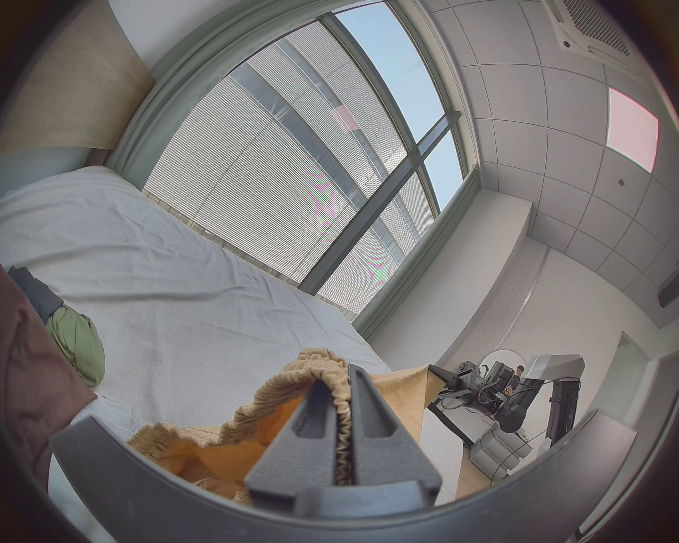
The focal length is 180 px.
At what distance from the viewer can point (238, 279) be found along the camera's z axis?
772 millimetres

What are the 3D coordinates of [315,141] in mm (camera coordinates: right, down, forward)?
(-159, -897, 1089)

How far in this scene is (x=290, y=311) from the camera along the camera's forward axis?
906 millimetres

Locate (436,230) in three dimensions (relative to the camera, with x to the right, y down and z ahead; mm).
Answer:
(1133, -486, 1948)

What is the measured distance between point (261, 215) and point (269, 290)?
0.534m

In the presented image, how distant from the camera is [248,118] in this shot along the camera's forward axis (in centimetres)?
80.4

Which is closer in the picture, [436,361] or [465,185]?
[436,361]

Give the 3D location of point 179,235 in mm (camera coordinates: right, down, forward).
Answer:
(-707, -162, 643)

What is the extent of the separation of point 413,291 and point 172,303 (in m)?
2.241

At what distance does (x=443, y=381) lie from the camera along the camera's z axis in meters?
0.331

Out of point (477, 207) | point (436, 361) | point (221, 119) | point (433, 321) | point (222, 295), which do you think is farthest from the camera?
point (477, 207)

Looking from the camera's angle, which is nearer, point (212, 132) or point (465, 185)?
point (212, 132)

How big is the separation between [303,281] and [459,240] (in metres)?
2.000

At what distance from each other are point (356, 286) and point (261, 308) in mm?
1212

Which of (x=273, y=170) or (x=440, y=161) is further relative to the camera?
(x=440, y=161)

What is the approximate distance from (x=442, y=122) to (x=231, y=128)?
210.4 cm

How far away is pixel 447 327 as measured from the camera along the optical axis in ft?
5.734

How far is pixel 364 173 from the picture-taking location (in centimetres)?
141.2

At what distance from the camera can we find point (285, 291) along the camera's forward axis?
113.7 cm

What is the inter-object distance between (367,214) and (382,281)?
32.26 inches

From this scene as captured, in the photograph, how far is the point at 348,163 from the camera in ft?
4.265

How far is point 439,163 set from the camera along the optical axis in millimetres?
1793

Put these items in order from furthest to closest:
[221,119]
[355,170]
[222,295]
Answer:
[355,170], [221,119], [222,295]
